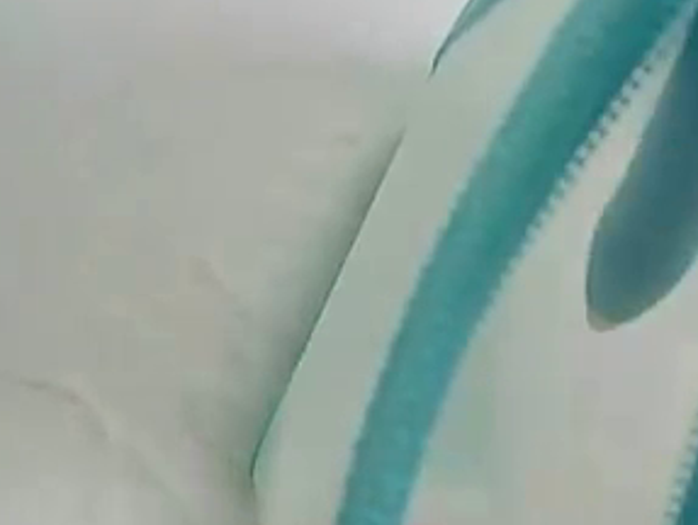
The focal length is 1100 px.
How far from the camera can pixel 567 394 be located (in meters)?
0.297

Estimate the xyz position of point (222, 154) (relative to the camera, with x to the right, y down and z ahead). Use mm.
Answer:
(-36, -30, 317)

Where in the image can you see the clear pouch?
[528, 446]

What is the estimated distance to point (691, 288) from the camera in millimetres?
298

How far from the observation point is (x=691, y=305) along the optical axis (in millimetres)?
297

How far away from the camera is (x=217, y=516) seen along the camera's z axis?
295 millimetres

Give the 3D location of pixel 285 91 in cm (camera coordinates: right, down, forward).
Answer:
(-1.8, -4.8, 31.8)

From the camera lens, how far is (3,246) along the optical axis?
12.49 inches

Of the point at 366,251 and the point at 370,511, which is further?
the point at 366,251

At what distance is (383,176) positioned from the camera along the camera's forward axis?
12.24 inches

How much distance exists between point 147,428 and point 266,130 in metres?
0.091

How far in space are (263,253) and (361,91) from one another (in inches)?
2.11

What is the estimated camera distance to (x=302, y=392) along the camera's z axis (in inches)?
11.58

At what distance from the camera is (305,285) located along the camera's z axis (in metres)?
0.306

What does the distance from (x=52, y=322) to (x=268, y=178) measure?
7.3 cm

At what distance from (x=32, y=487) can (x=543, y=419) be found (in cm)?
14.2

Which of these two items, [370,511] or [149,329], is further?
[149,329]
